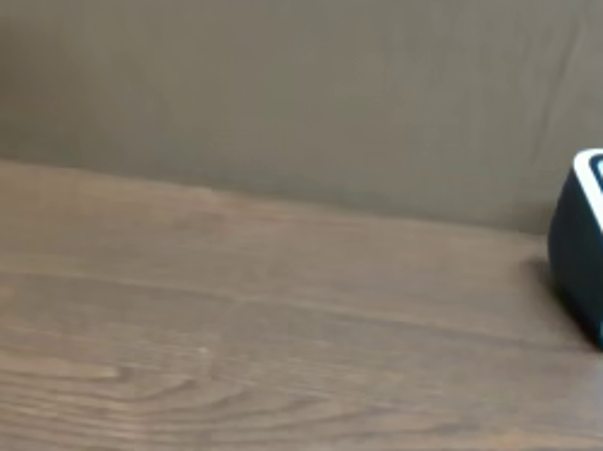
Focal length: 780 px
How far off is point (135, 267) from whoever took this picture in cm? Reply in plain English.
The distance from the camera to point (135, 267) is 49.3 centimeters.
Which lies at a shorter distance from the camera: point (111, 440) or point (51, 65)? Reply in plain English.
Of point (111, 440) and point (51, 65), the camera is closer to point (111, 440).
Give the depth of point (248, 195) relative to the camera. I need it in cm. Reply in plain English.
In camera coordinates, point (248, 195) has a depth of 62.7 centimeters.
